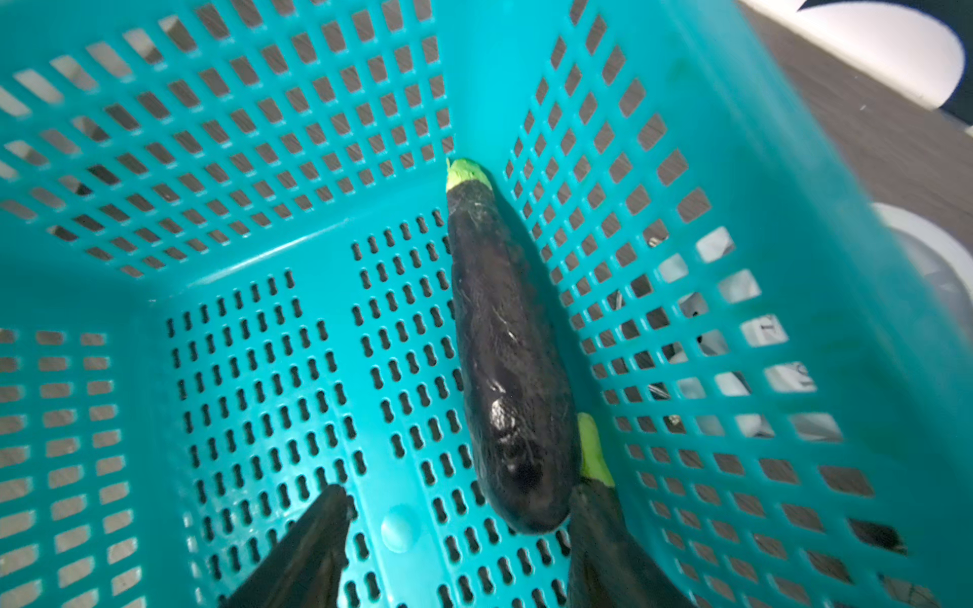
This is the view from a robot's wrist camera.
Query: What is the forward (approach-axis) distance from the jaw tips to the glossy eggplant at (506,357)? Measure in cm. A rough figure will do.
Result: Around 4 cm.
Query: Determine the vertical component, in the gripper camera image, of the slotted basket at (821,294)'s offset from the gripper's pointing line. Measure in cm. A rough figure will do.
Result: Up by 6 cm.
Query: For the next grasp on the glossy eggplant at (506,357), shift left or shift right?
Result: Right.
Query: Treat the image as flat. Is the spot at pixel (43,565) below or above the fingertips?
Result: Below.
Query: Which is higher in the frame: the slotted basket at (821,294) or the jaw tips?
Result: The slotted basket at (821,294).
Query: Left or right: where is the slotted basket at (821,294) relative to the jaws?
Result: Right.
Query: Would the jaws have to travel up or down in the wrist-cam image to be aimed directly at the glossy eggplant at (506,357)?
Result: Up.
